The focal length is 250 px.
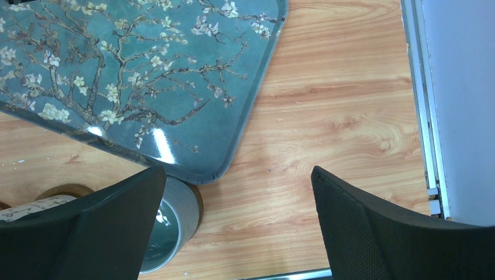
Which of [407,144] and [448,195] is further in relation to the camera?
[448,195]

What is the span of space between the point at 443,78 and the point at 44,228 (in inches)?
19.91

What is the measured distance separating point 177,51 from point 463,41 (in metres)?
0.402

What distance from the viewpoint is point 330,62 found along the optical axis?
36.4 cm

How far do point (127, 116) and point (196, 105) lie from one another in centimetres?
9.9

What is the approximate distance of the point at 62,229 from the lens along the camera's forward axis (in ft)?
0.214

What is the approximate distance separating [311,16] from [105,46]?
0.981 feet

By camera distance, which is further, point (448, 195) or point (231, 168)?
point (448, 195)

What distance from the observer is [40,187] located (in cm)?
35.9

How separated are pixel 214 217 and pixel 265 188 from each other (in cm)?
8.5

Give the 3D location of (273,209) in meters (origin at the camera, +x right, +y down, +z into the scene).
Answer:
(0.040, 0.103, 0.361)

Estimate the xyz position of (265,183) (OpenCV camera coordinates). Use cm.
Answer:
(2.9, 6.4, 36.1)

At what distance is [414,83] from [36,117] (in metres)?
0.555

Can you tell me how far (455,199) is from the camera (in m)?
0.388

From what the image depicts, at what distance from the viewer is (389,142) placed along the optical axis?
36.4cm

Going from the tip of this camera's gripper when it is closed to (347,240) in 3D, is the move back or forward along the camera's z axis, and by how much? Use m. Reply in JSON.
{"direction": "back", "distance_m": 0.050}

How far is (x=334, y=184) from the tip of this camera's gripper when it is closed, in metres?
0.058

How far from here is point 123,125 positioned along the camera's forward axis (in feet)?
1.164

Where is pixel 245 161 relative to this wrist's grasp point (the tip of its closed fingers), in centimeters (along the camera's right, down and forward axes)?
(0.5, 1.4, 21.2)

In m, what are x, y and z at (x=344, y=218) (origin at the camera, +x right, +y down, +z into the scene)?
(0.041, 0.033, 0.102)

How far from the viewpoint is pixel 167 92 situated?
35.5cm

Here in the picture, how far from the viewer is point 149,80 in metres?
0.354

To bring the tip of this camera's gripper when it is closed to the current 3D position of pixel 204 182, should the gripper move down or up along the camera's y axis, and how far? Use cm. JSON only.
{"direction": "down", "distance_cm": 4.0}

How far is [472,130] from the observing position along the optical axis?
13.84 inches
